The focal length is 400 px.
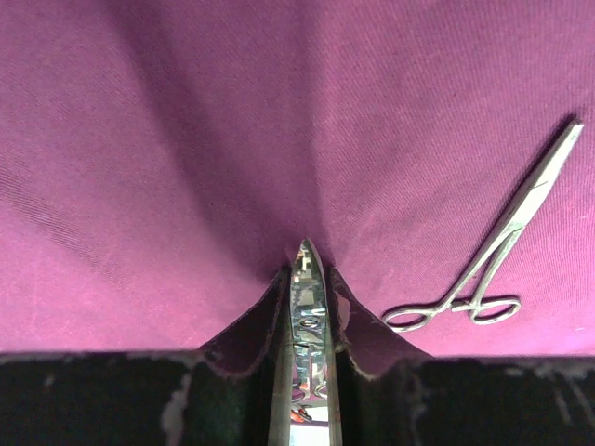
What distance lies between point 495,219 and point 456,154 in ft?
0.130

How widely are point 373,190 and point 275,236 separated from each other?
0.035 metres

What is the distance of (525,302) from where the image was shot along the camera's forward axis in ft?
0.618

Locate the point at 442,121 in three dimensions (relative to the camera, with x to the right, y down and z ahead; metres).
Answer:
(0.032, -0.023, 0.087)

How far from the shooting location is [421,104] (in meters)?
0.083

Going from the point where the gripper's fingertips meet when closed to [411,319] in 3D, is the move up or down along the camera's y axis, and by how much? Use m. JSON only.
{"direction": "down", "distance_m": 0.028}

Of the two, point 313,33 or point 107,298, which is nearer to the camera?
point 313,33

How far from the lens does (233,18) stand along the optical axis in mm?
66

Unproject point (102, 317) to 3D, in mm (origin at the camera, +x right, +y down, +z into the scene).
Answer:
(-81, 39, 170)

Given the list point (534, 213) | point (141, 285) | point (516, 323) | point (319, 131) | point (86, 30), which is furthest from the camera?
point (516, 323)

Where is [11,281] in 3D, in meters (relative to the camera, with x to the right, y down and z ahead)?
(-0.096, 0.020, 0.138)

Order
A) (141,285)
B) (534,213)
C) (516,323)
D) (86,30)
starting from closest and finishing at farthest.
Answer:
(86,30) < (534,213) < (141,285) < (516,323)

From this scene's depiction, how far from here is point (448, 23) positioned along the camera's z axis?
0.224 feet

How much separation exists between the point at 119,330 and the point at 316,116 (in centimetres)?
14.8

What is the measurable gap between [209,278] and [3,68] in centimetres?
9.0

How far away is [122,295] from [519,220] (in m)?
0.140

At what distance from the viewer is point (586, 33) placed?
0.071 metres

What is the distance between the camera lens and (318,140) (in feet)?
0.299

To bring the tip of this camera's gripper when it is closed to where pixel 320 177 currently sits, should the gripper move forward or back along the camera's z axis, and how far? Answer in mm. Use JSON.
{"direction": "back", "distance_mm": 47}

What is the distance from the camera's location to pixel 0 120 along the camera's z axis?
0.081m

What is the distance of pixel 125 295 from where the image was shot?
15.3cm

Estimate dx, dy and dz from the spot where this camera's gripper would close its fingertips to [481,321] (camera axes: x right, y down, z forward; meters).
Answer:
(0.090, 0.031, 0.052)

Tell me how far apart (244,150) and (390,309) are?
12.1 centimetres

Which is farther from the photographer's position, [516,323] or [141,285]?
[516,323]

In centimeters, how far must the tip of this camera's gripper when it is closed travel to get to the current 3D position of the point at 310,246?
2.4

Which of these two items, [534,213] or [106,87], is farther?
[534,213]

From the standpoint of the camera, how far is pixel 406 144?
0.093 meters
